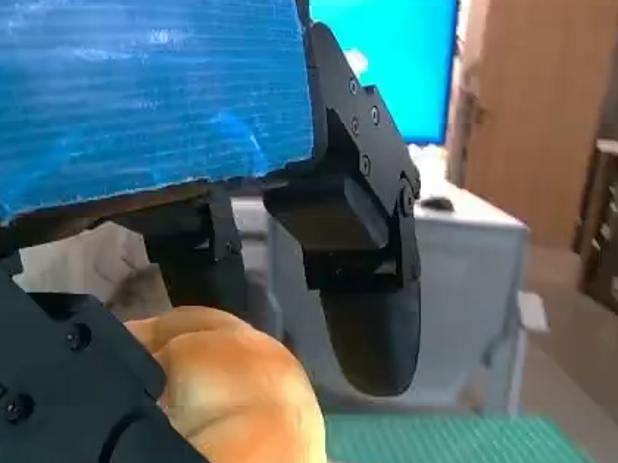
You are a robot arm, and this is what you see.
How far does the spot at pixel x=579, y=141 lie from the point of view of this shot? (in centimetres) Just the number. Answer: 356
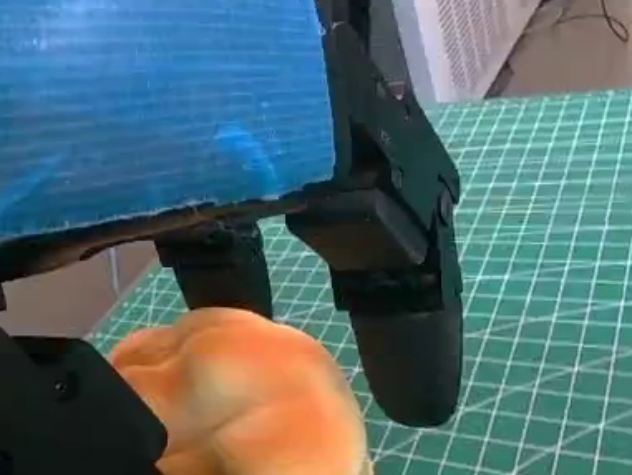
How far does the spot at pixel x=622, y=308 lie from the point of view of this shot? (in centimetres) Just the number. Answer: 20
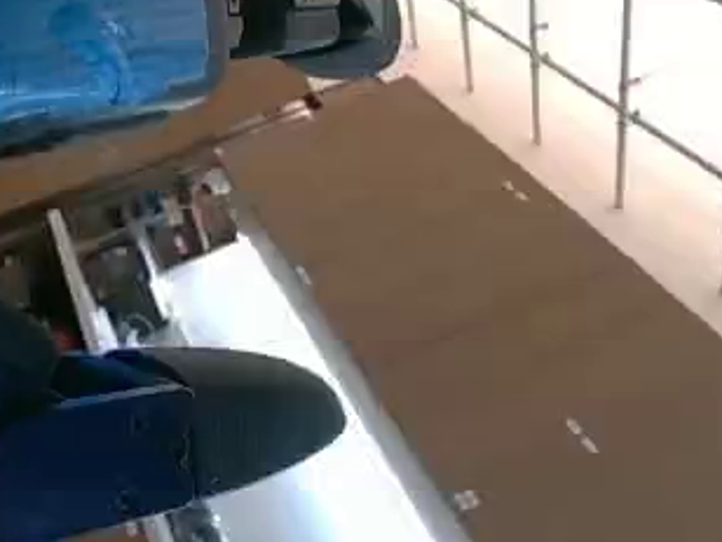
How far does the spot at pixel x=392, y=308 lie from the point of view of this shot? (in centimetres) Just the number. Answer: 291
